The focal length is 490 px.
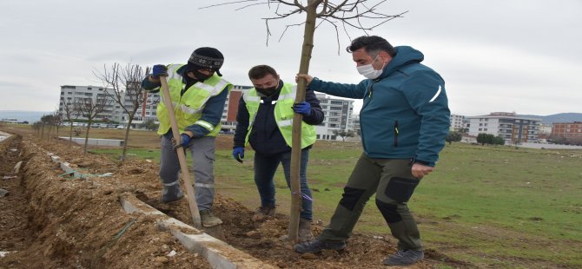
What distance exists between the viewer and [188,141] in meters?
4.67

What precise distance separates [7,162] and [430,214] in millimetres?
13454

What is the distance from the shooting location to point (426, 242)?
5.63 metres

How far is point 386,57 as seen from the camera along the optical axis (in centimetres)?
370

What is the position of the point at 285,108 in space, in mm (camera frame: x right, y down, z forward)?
(-55, -258, 4766)

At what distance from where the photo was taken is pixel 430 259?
3.96 metres

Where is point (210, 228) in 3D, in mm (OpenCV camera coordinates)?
(-733, 859, 4461)

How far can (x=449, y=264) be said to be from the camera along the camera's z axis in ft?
12.7

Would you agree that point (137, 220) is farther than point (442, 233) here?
No

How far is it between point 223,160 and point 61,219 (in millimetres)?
17155

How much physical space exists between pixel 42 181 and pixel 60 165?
2601 mm

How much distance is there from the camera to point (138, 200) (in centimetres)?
517

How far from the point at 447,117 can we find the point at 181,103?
2.65 meters

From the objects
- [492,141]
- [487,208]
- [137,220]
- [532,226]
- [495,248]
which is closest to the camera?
[137,220]

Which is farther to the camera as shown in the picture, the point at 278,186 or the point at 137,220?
the point at 278,186

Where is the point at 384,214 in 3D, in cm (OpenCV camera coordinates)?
(69, 59, 361)

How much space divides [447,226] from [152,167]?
20.1ft

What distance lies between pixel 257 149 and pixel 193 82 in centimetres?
94

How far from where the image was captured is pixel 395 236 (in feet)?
12.0

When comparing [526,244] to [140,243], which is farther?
[526,244]

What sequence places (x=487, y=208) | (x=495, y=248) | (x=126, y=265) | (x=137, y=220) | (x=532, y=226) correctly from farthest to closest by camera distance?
(x=487, y=208) > (x=532, y=226) > (x=495, y=248) > (x=137, y=220) > (x=126, y=265)

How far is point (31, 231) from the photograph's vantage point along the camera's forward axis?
584 centimetres

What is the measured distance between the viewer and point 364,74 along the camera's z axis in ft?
12.4
